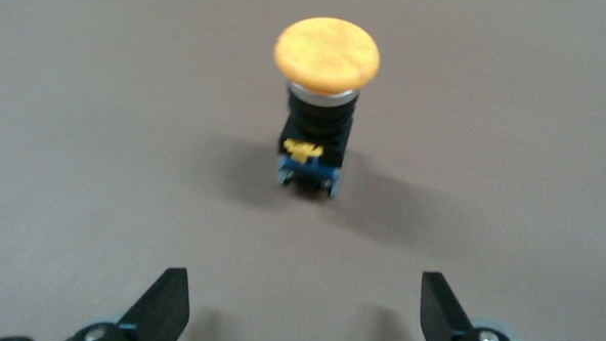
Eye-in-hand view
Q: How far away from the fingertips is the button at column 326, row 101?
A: About 8.1 cm.
